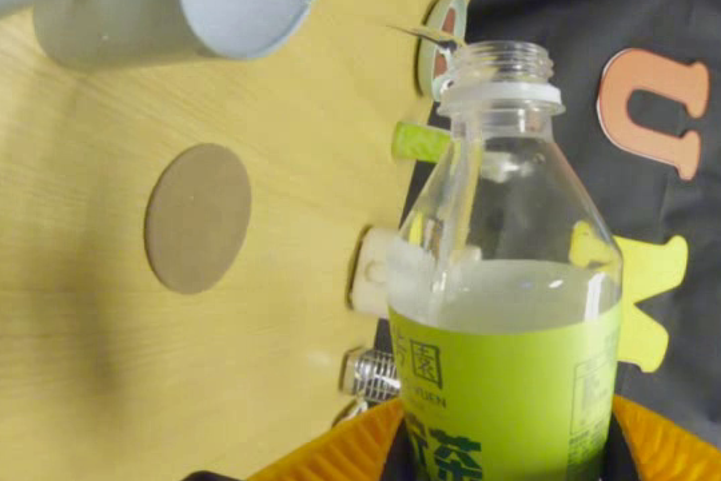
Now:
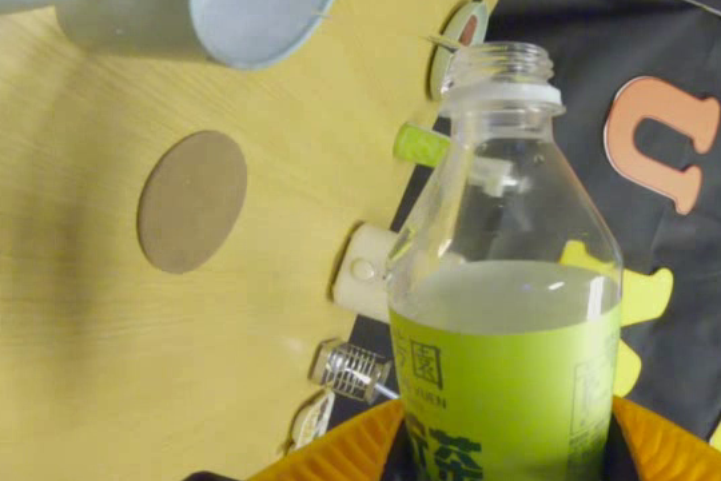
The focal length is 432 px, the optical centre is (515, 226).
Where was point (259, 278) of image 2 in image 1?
[277, 291]
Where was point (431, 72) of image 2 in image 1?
[419, 66]
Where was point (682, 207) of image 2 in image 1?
[686, 173]
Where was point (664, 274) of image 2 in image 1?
[677, 242]
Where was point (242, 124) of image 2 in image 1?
[238, 135]
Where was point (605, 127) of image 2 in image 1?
[597, 103]
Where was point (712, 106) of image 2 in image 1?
[699, 70]
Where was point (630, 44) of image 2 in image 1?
[610, 19]
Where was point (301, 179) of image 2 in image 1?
[304, 186]
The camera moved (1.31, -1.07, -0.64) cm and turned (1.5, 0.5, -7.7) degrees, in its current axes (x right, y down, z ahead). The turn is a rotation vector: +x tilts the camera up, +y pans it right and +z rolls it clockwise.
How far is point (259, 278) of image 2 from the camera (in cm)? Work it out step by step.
Same point in image 1: (277, 291)
Lens distortion: too large to triangulate
Depth by eye ≈ 42.3 cm
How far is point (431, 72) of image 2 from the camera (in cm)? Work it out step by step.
Same point in image 1: (419, 66)
Lens distortion: too large to triangulate
Depth by eye ≈ 70.8 cm
